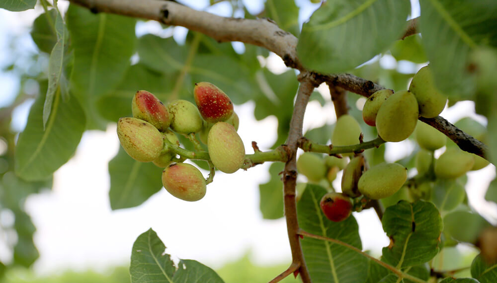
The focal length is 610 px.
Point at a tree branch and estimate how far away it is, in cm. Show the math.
Location: (293, 174)
Opposite edges: (300, 74), (302, 279)
Size in pixels = sqrt((302 - 300)**2 + (279 - 74)**2) = 205 px
Actual size ~ 8.4 cm
Depth = focal length * actual size / size in pixels = 610 * 8.4 / 205 = 25.0 cm
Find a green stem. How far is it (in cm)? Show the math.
Location: (339, 149)
Opposite edges: (298, 146), (385, 141)
Size in pixels = sqrt((385 - 298)**2 + (146 - 141)**2) = 87 px
Actual size ~ 3.5 cm
Depth = focal length * actual size / size in pixels = 610 * 3.5 / 87 = 24.5 cm
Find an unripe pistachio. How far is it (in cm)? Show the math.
Location: (427, 93)
Opposite edges: (419, 69), (435, 116)
Size in pixels = sqrt((435 - 419)**2 + (116 - 69)**2) = 50 px
Actual size ~ 1.8 cm
Depth = focal length * actual size / size in pixels = 610 * 1.8 / 50 = 22.0 cm
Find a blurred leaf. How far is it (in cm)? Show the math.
Location: (98, 55)
Opposite edges: (92, 128), (102, 13)
Size in pixels = sqrt((102 - 92)**2 + (128 - 13)**2) = 115 px
Actual size ~ 6.7 cm
Depth = focal length * actual size / size in pixels = 610 * 6.7 / 115 = 35.5 cm
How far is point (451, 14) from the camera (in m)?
0.19
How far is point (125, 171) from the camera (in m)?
0.36
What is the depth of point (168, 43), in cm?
40.2
